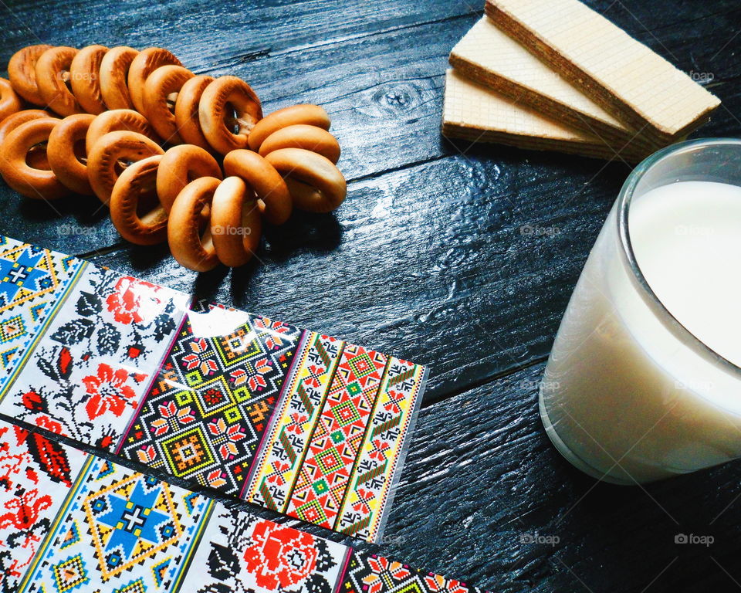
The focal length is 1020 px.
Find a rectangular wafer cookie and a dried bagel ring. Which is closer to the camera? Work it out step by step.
Rectangular wafer cookie: pixel (515, 123), depth ~ 46.3 cm
Dried bagel ring: pixel (192, 226), depth ~ 41.0 cm
Compare the depths: 41.0 < 46.3
Closer to the camera: dried bagel ring
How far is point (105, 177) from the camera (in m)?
0.425
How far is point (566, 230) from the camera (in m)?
0.451
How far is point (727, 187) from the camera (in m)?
0.342
